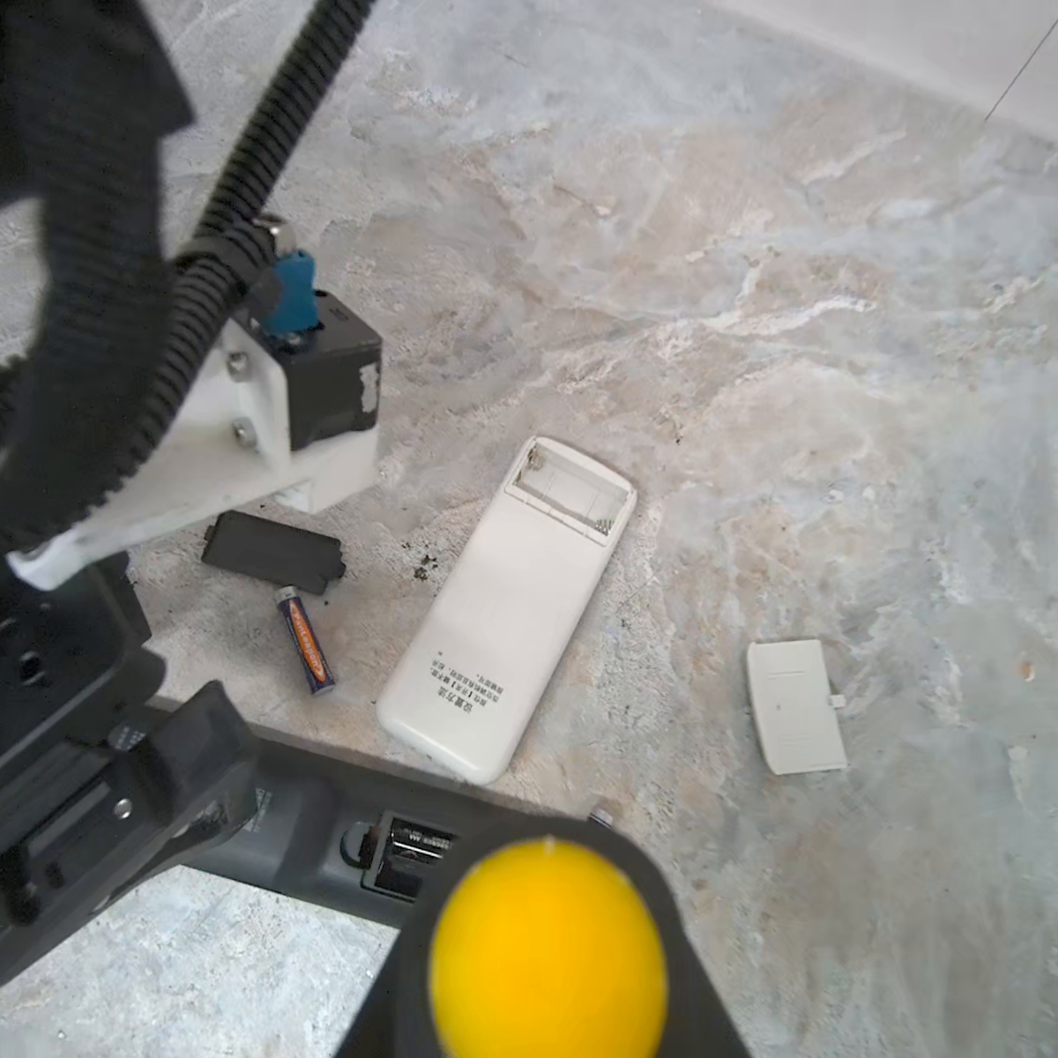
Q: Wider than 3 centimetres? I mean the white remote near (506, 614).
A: yes
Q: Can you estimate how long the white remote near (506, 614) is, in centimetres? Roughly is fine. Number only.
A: 13
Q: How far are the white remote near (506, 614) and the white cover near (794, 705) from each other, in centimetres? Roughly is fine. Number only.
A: 12
